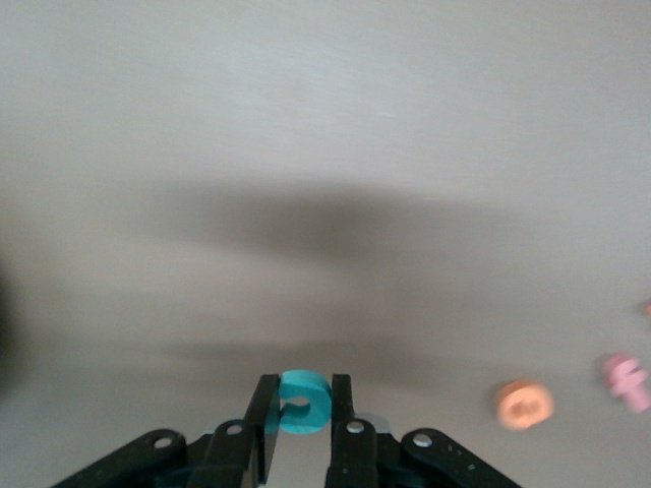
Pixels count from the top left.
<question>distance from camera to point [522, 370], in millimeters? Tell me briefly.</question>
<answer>Maybe 216mm.</answer>
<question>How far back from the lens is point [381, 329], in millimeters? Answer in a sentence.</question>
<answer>The camera is 209mm from point [381, 329].</answer>
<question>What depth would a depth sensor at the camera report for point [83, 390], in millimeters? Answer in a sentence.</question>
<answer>It's 215mm away.</answer>
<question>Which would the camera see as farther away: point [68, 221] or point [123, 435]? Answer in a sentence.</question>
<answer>Point [123, 435] is deeper.</answer>
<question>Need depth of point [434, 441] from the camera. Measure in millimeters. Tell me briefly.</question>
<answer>Approximately 108mm.</answer>
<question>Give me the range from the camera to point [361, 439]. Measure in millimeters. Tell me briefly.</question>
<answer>Around 111mm.</answer>
